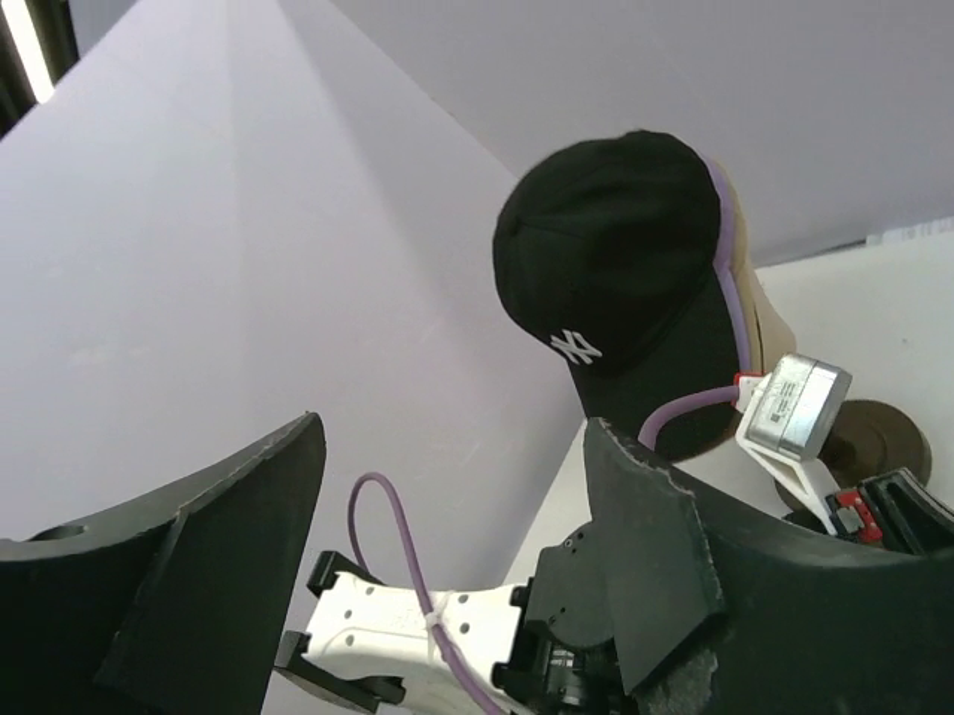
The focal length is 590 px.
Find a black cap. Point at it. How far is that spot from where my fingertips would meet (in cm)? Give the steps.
Where the fingertips would meet: at (452, 431), depth ≈ 14.9 cm
Black cap: at (619, 259), depth ≈ 39.5 cm
Forward = object depth − fingertip depth = 39.5 − 14.9 = 24.6 cm
Right of the fingertips ≈ 10.2 cm
Down from the fingertips ≈ -8.9 cm
Total distance = √(forward² + right² + down²) = √(24.6² + 10.2² + (-8.9)²) = 28.1 cm
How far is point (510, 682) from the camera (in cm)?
31.7
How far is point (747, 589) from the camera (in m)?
0.062
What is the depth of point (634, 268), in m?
0.396
